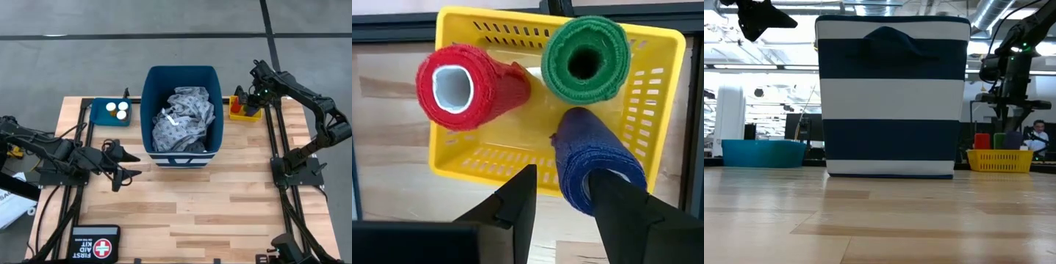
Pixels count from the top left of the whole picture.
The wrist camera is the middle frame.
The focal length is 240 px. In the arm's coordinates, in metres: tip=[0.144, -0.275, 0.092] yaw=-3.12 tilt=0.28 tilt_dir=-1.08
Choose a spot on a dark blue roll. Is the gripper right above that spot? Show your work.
Dark blue roll: pixel (595, 158)
Going straight down, the gripper lands at: (563, 173)
Error right in the image: about 0.012 m
Error up in the image: about 0.010 m
Image right, in the arm's axes = (cos(yaw), sin(yaw)) = (cos(-3.12), sin(-3.12)) = (-1.000, -0.022)
Image up, in the arm's axes = (-sin(yaw), cos(yaw)) = (0.022, -1.000)
Move = error right * image right + error up * image up = 0.012 * (-1.000, -0.022) + 0.010 * (0.022, -1.000) = (-0.012, -0.010) m
Goal = tip + move = (0.144, -0.275) + (-0.012, -0.010) = (0.132, -0.285) m
Length of the move = sqrt((-0.012)^2 + (-0.010)^2) = 0.016 m
Lined up (within 0.02 m)? 0.016 < 0.02, so yes
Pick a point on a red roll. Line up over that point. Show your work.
Red roll: pixel (470, 84)
Going straight down, the gripper lands at: (563, 173)
Error right in the image: about -0.042 m
Error up in the image: about 0.041 m
Image right, in the arm's axes = (cos(yaw), sin(yaw)) = (cos(-3.12), sin(-3.12)) = (-1.000, -0.022)
Image up, in the arm's axes = (-sin(yaw), cos(yaw)) = (0.022, -1.000)
Move = error right * image right + error up * image up = -0.042 * (-1.000, -0.022) + 0.041 * (0.022, -1.000) = (0.043, -0.040) m
Goal = tip + move = (0.144, -0.275) + (0.043, -0.040) = (0.187, -0.315) m
Length of the move = sqrt(0.043^2 + (-0.040)^2) = 0.059 m
Lined up to begin with (within 0.02 m)? 0.059 >= 0.02, so no
